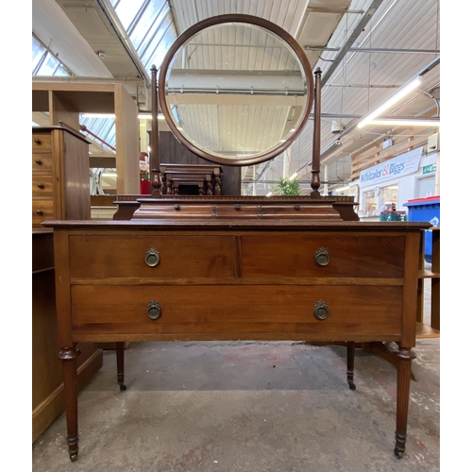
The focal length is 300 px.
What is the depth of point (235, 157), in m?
1.101
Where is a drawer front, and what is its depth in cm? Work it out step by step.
Pixel: (236, 311)
Edges: (72, 308), (400, 311)
Span in pixels = √((400 − 72)² + (311 − 308)²) = 328 px
True span ≈ 92.6 cm
Depth = focal length × true span ÷ span in pixels = 300 × 92.6 ÷ 328 = 84.7 cm
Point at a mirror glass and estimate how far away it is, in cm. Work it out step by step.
Pixel: (235, 91)
Edges: (165, 77), (311, 104)
Span in pixels = √((311 − 165)² + (104 − 77)²) = 148 px
True span ≈ 53.9 cm
Depth = focal length × true span ÷ span in pixels = 300 × 53.9 ÷ 148 = 109.3 cm
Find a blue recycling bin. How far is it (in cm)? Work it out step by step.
Pixel: (426, 215)
Edges: (422, 198), (430, 261)
Span in pixels = √((430 − 422)² + (261 − 198)²) = 64 px
True span ≈ 73.6 cm
Depth = focal length × true span ÷ span in pixels = 300 × 73.6 ÷ 64 = 345.0 cm
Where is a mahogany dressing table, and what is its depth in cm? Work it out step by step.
Pixel: (236, 238)
Edges: (43, 223), (417, 242)
Span in pixels = √((417 − 43)² + (242 − 223)²) = 374 px
True span ≈ 105.1 cm
Depth = focal length × true span ÷ span in pixels = 300 × 105.1 ÷ 374 = 84.3 cm
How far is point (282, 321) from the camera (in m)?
0.850
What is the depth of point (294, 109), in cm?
109.5
